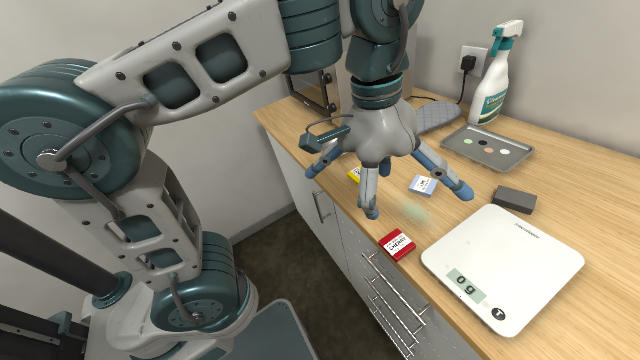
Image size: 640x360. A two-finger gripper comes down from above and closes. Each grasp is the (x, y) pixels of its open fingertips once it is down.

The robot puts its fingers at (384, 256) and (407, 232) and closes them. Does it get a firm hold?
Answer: Yes

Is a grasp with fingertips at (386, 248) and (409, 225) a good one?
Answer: No

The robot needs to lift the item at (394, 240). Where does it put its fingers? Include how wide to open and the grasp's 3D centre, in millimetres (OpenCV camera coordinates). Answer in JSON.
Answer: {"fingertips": [[381, 254], [412, 234]], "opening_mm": 83, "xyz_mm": [162, 136, 502]}

